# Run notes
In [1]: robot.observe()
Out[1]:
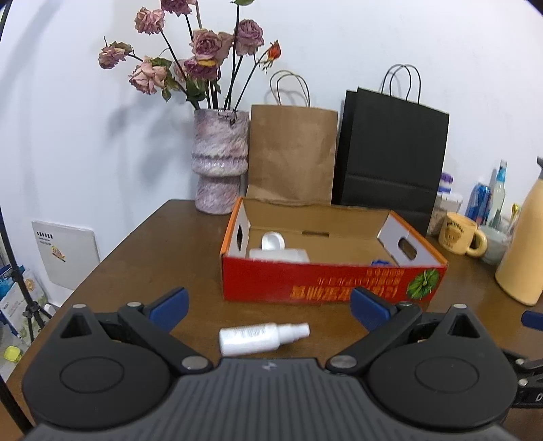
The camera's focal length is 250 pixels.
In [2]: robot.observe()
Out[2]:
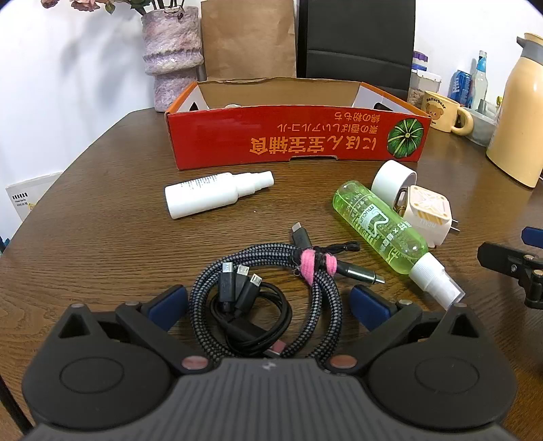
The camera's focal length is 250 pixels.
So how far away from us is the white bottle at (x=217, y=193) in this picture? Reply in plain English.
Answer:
Around 21.0 cm.
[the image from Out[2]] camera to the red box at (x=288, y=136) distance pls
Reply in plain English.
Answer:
Around 26.7 cm.
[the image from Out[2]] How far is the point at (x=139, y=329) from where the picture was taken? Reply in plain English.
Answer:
Around 7.3 cm.
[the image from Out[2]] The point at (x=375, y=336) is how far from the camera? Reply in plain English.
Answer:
The point at (x=375, y=336) sits about 7.1 cm away.
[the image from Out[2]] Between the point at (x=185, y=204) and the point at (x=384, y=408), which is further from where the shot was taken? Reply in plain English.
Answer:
The point at (x=185, y=204) is further.
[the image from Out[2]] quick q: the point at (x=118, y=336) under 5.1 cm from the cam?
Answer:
no
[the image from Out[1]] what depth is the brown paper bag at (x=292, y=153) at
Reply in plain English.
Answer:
Approximately 56.9 cm.
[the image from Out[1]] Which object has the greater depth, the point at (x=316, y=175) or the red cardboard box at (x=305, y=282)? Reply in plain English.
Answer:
The farther one is the point at (x=316, y=175).
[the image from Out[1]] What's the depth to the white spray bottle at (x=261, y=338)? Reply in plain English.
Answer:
Roughly 24.0 cm from the viewpoint.
